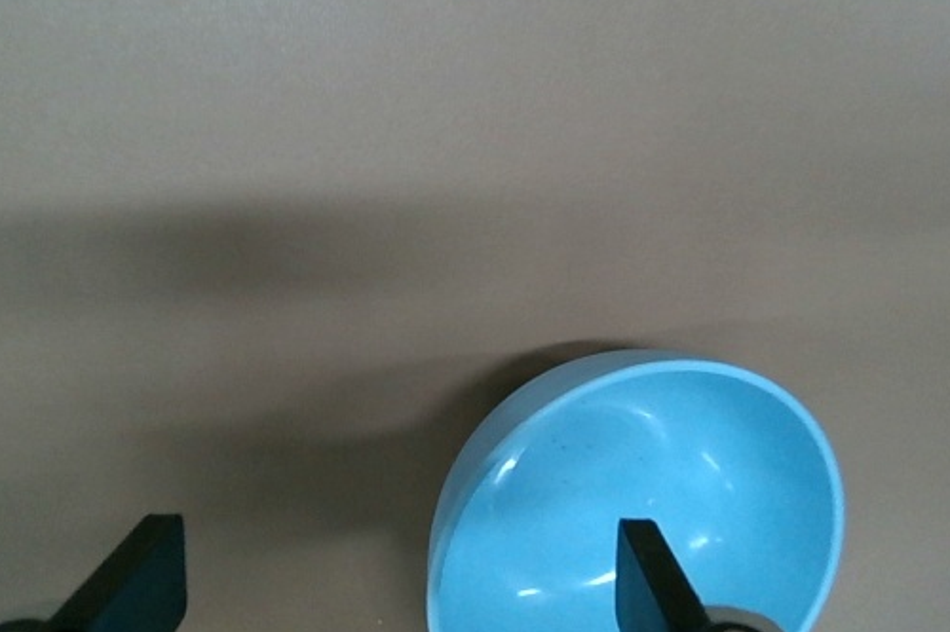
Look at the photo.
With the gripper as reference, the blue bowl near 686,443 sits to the right.
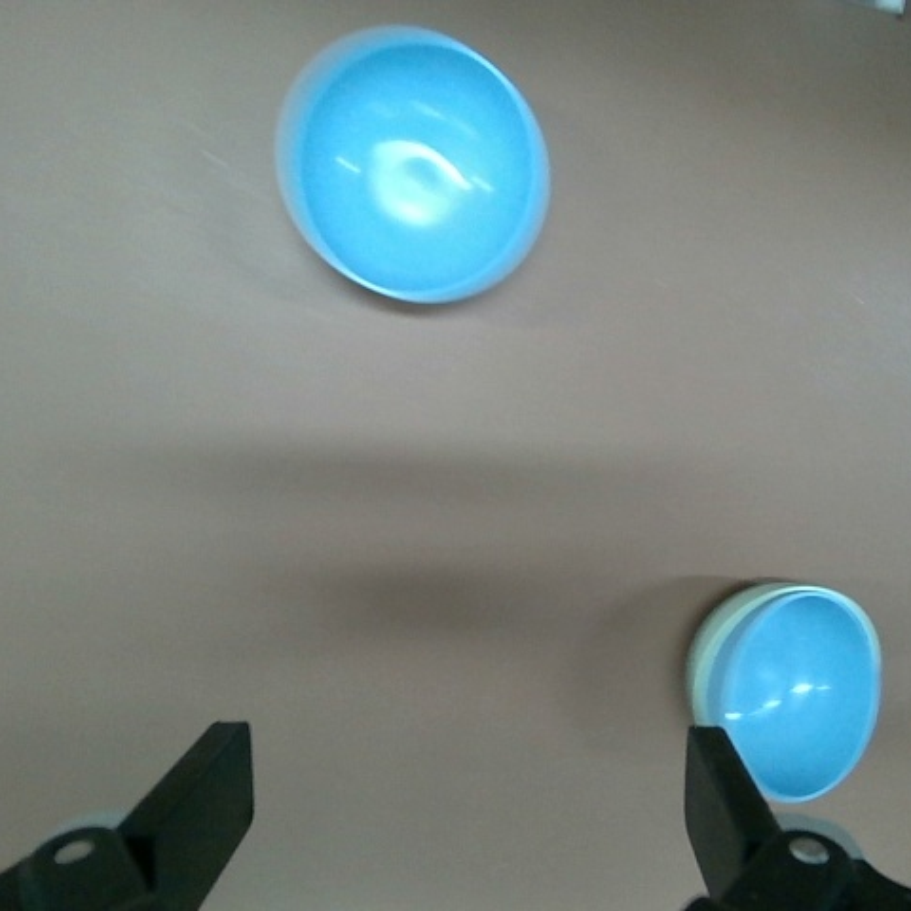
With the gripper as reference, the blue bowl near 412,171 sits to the left.
